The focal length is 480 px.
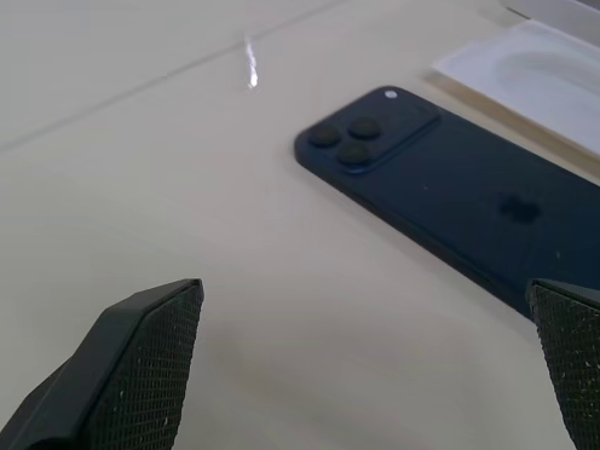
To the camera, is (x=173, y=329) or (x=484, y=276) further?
(x=484, y=276)

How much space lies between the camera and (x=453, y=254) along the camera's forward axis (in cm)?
17.5

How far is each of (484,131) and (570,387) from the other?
0.16 metres

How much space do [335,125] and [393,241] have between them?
6.7 centimetres

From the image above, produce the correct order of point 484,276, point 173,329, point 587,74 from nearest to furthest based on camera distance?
point 173,329 < point 484,276 < point 587,74

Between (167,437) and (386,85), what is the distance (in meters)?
0.23

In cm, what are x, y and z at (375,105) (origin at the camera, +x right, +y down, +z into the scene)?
(3.7, -5.8, 23.5)

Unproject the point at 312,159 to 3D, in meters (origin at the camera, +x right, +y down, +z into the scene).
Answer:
(0.006, -0.029, 0.214)

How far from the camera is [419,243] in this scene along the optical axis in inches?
7.39

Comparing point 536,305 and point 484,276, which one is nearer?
point 536,305

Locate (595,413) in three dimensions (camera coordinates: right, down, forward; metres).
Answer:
(0.047, 0.030, 0.072)

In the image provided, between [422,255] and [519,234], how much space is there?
3.8 cm

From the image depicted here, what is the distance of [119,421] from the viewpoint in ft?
0.21

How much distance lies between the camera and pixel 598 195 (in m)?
0.19

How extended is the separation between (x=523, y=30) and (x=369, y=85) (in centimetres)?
10.9

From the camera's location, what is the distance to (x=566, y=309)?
0.09 meters

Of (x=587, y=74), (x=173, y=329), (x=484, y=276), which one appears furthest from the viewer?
(x=587, y=74)

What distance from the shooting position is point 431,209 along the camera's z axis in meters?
0.19

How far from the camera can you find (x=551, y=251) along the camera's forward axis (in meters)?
0.17

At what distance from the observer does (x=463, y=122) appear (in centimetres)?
22.6

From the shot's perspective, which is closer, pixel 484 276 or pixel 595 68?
pixel 484 276

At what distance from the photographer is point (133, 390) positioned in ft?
0.22

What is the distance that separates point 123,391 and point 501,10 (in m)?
0.35
